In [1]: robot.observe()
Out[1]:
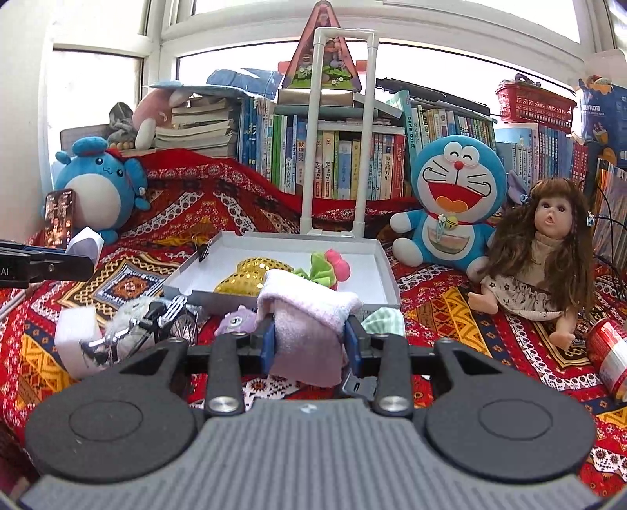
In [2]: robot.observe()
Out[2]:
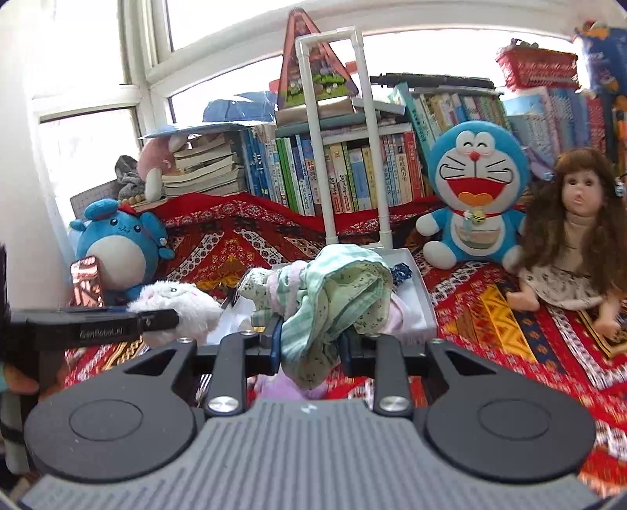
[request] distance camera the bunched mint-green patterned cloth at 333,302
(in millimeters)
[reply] The camera is 108 millimeters from the bunched mint-green patterned cloth at 333,302.
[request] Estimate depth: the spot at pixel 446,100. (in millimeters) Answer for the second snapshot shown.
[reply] Approximately 493 millimeters.
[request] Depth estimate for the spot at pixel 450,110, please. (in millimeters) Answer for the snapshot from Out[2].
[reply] The depth is 499 millimeters.
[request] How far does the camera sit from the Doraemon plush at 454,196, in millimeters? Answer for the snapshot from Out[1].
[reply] 424 millimeters, roughly.
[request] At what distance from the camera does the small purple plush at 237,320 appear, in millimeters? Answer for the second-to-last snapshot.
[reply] I'd estimate 292 millimeters.
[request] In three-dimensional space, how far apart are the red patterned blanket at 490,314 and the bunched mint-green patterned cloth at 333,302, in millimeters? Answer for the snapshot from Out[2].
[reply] Estimated: 324 millimeters.
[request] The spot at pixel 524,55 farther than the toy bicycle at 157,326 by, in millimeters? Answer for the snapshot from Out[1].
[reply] About 295 millimeters.
